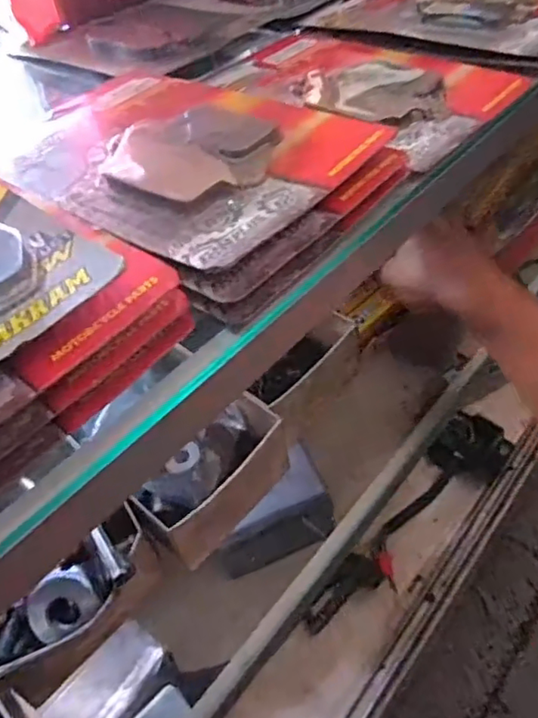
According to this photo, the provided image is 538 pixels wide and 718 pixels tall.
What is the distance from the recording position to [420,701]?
62.3 cm

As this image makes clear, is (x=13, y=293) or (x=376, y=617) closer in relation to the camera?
(x=13, y=293)

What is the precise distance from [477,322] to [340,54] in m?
0.191

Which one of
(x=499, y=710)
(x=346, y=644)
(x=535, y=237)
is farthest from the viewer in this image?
(x=535, y=237)

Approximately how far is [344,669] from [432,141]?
461mm

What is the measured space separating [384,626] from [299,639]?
78 mm

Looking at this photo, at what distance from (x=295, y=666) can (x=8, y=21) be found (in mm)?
573

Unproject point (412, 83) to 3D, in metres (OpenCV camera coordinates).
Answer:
(0.077, -0.148, 0.295)

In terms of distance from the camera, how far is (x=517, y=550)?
70.9cm

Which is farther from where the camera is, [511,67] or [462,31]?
[462,31]

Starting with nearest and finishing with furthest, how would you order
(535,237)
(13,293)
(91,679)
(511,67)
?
(13,293) < (511,67) < (91,679) < (535,237)

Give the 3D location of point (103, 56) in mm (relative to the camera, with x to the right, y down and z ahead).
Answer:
(-105, -193, 355)

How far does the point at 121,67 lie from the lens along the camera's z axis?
1.104 ft

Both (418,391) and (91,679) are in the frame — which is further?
(418,391)

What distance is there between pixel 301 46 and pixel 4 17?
0.223 metres

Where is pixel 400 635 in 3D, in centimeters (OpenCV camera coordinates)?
(11.9, 24.7, 54.5)

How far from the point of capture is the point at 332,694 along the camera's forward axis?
52.4 cm

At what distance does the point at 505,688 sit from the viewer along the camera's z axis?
633 mm

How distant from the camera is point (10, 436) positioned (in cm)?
16.2

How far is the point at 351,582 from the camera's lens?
0.567 meters

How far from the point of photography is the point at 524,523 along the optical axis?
2.367 ft

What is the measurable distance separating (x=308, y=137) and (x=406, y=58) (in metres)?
0.129

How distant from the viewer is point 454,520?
1.983 feet
